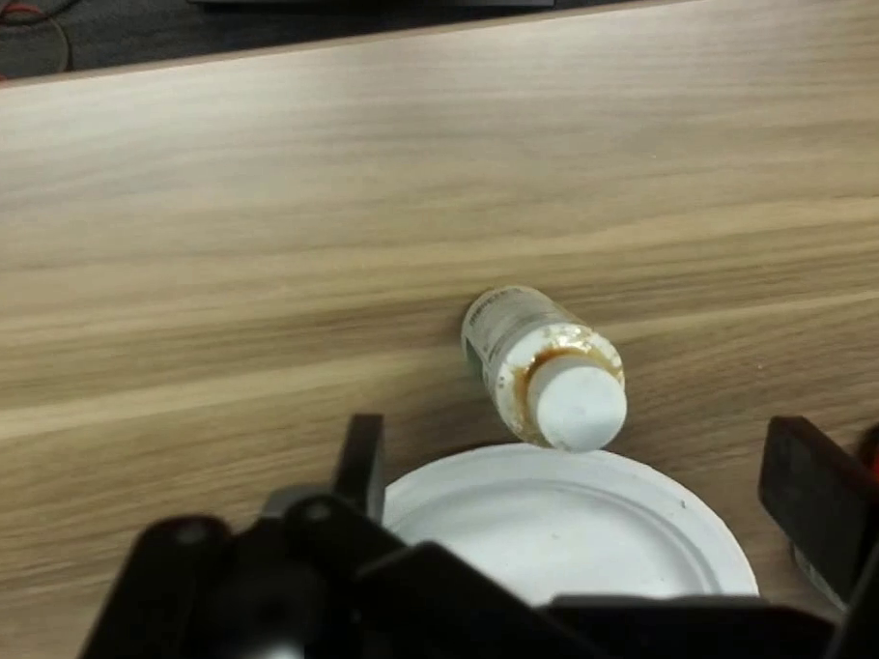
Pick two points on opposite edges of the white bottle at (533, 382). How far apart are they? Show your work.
Real span ≈ 3.9 cm
Endpoints: (505, 422), (579, 321)
Span in pixels = √((579 − 505)² + (422 − 321)²) = 125 px
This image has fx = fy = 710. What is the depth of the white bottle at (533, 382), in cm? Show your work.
Depth = focal length × real span ÷ span in pixels = 710 × 3.9 ÷ 125 = 22.2 cm
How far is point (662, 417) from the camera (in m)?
0.31
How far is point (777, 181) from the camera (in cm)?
29.2
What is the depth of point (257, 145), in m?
0.27
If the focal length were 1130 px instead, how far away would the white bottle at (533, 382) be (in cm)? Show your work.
Depth = focal length × real span ÷ span in pixels = 1130 × 3.9 ÷ 125 = 35.3 cm
